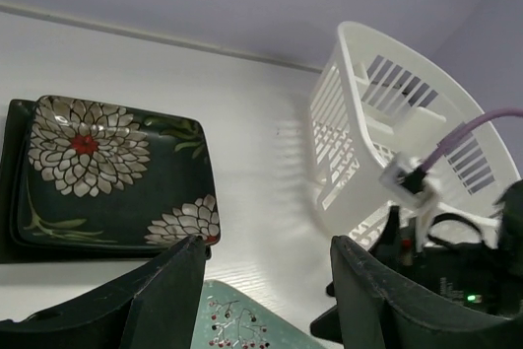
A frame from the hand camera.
Query: will need to grip the flowered plate located at [117, 176], how wide is it
Give it in m.
Result: ~0.190 m
Query: i need the depth for the flowered plate located at [117, 176]
Give it in m.
Result: ~0.414 m
